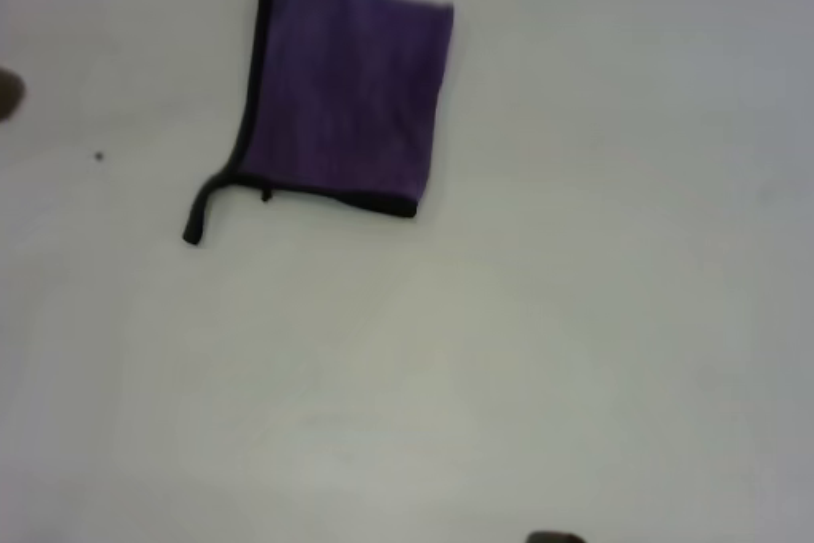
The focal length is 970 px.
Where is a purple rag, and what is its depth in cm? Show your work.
Position in the image: (347, 66)
Endpoints: (245, 108), (431, 148)
Size in pixels = sqrt((431 - 245)**2 + (148 - 108)**2) = 190 px
True size ~ 10.6 cm
Distance from the camera = focal length * true size / size in pixels = 970 * 10.6 / 190 = 54.1 cm
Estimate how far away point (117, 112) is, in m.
0.554
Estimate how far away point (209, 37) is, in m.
0.568
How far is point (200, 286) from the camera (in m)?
0.528
